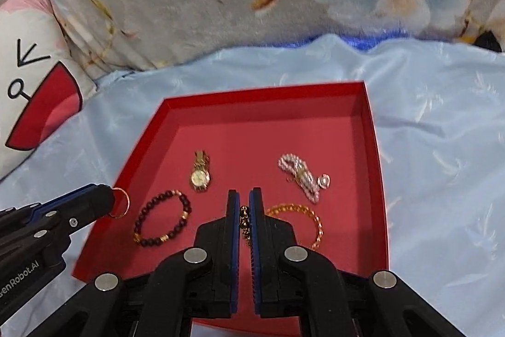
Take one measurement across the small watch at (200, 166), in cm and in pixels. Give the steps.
Real span ≈ 4.6 cm
Edge pixels: (200, 150), (200, 192)
Apparent span = 192 − 150 = 42 px
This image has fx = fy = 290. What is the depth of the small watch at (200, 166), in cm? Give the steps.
Depth = focal length × real span / apparent span = 290 × 4.6 / 42 = 31.8 cm
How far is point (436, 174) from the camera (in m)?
0.226
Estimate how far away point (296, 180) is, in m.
0.263
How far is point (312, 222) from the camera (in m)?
0.234
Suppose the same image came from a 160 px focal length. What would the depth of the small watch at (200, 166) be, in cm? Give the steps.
Depth = focal length × real span / apparent span = 160 × 4.6 / 42 = 17.5 cm
